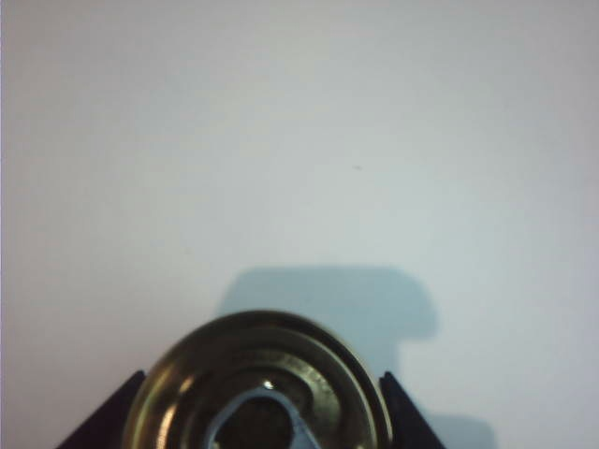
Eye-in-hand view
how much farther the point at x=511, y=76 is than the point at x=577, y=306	0.050 m.
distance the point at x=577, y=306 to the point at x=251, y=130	0.160 m.
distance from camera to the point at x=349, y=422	0.086 m.
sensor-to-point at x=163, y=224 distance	0.196 m.
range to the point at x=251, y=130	0.214 m.
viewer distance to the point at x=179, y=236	0.192 m.
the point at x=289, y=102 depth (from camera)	0.219 m.
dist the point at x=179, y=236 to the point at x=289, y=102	0.088 m.
